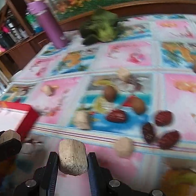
distance from camera to the pale block at pixel 73,158 (millimeters)	102
the loose pale chunk at pixel 124,146 depth (from camera) (millimeters)	150
point 168,156 camera depth (millimeters)	138
